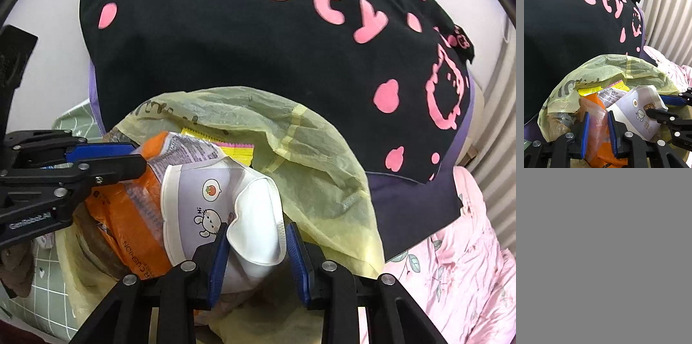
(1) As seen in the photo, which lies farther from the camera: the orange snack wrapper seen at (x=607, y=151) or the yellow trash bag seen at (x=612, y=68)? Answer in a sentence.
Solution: Depth comparison of the orange snack wrapper seen at (x=607, y=151) and the yellow trash bag seen at (x=612, y=68): the farther is the yellow trash bag.
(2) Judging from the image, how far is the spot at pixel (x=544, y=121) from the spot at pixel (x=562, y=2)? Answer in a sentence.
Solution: The 3D distance between the spot at pixel (x=544, y=121) and the spot at pixel (x=562, y=2) comes to 18.3 centimeters.
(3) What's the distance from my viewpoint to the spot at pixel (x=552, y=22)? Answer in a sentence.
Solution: From the lens, the spot at pixel (x=552, y=22) is about 12.0 centimeters away.
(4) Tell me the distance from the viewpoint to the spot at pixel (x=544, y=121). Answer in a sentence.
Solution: The distance from the camera to the spot at pixel (x=544, y=121) is 11.5 centimeters.
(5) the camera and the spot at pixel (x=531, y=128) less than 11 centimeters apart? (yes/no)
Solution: no
